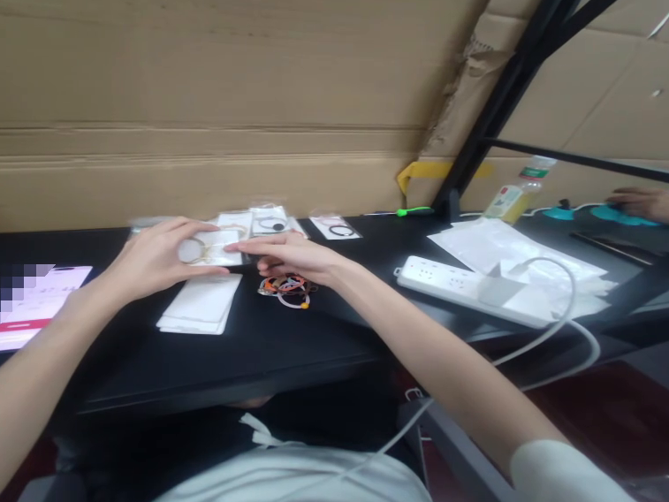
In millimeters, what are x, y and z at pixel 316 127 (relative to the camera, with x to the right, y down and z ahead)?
(-34, -300, 484)

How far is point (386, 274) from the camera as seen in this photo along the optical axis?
475 mm

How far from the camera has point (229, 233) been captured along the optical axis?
1.170 feet

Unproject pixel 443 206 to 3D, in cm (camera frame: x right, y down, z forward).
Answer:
(24.7, -13.7, 67.6)

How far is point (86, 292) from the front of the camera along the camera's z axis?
231mm

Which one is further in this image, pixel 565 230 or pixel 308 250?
pixel 565 230

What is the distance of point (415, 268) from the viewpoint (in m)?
0.443

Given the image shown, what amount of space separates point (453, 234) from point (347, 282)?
1.222 ft

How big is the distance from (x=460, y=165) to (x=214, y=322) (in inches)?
24.42

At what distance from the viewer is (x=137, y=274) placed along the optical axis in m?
0.252

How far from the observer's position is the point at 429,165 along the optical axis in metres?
0.603

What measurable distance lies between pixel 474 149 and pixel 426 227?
0.222 metres

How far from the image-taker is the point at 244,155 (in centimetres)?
46.4

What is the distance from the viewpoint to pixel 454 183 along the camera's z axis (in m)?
0.651

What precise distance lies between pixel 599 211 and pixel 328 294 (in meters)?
0.792

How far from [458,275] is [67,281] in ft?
1.849

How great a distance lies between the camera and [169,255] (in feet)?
0.914

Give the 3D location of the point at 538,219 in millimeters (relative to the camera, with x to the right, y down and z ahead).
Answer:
(505, -108, 779)

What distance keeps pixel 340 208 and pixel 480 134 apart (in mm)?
324

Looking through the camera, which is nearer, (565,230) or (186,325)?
(186,325)
